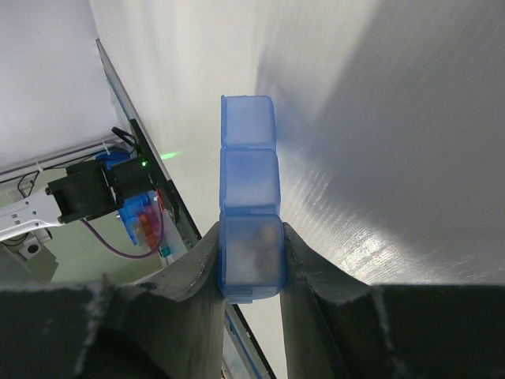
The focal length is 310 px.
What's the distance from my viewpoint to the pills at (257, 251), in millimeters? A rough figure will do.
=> 105
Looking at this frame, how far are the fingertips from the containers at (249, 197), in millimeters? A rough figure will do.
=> 40
